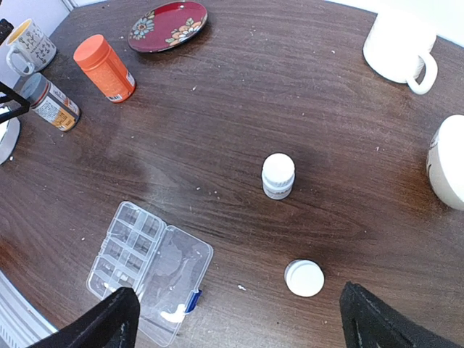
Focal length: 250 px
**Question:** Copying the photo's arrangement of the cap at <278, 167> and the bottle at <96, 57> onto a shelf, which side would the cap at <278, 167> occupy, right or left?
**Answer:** Right

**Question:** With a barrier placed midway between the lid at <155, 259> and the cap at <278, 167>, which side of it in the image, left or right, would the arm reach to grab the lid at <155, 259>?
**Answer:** Left

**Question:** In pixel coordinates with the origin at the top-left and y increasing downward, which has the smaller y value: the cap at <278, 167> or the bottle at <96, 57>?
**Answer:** The bottle

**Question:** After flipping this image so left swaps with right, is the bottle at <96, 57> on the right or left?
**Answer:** Right

